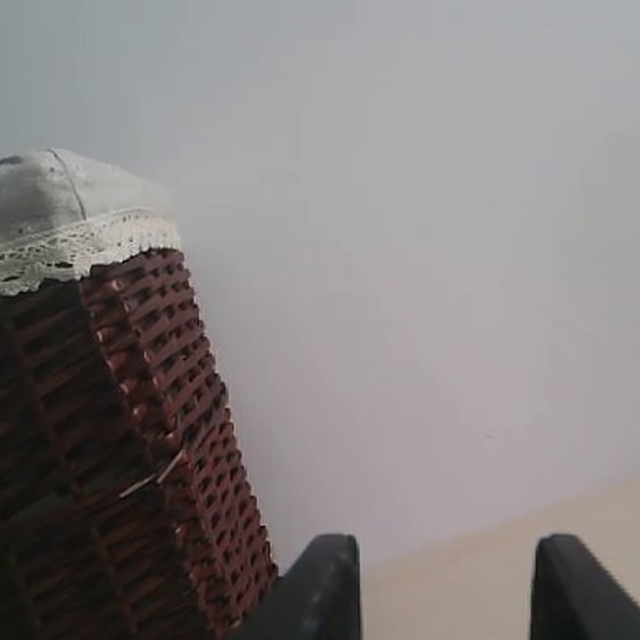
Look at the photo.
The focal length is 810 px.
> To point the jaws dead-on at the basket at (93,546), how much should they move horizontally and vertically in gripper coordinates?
left 18cm; down 17cm
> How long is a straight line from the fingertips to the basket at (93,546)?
37cm
